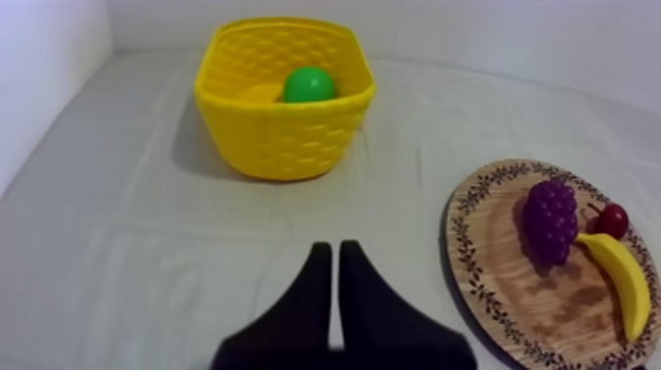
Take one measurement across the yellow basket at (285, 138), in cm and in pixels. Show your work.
Physical span: about 18.3 cm
Opposite edges: (195, 98), (372, 98)
Span in the image = 372 - 195 = 177 px
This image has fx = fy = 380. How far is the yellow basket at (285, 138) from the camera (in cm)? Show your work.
Depth = focal length * physical span / span in the image = 380 * 18.3 / 177 = 39.3 cm
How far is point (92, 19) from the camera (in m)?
0.559
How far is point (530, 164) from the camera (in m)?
0.495
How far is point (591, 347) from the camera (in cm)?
29.9
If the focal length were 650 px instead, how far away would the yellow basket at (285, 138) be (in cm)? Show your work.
Depth = focal length * physical span / span in the image = 650 * 18.3 / 177 = 67.2 cm
